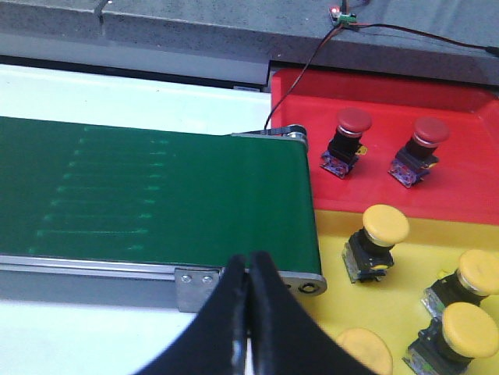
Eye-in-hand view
Direction check: does moving the red button at column 354, row 120 to the yellow button at column 470, row 331 mean going left or right in the image?
[1] left
[2] right
Answer: 2
Horizontal direction for moving the yellow tray at column 387, row 308 to the yellow button at column 470, row 331? (left/right)
[1] right
[2] left
Answer: 1
Using the yellow button at column 470, row 331 as the origin, is the red tray at column 460, row 191 up or down along the image's vertical axis?
[1] down
[2] up
Answer: 2
Which side is the red tray at column 460, row 191 on compared to the red button at column 354, row 120 in the image, right or left?
[1] left
[2] right
Answer: 2
Quick check: is the red button at column 354, row 120 narrow enough for fingers that open to 0.06 metres?
[1] No
[2] Yes
Answer: 2
To bring the red button at column 354, row 120 over to the red tray at column 460, row 191, does the robot need to move it down or up in the image?
[1] up
[2] down
Answer: 2
Imagine the robot picked up the red button at column 354, row 120 and placed it at the yellow button at column 470, row 331. Would it have moved the object closer to the camera or farther from the camera?
[1] closer
[2] farther
Answer: 1
